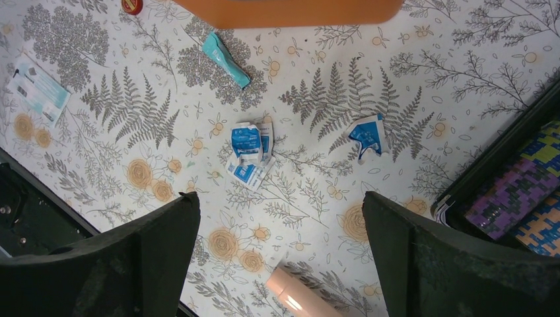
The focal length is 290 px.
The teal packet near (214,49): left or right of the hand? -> Left
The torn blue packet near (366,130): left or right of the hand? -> Right
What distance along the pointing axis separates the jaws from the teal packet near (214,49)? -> 226 mm
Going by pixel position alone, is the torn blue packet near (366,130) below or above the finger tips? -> Above
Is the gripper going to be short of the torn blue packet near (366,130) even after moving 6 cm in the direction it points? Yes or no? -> Yes
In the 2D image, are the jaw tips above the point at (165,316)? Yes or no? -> Yes
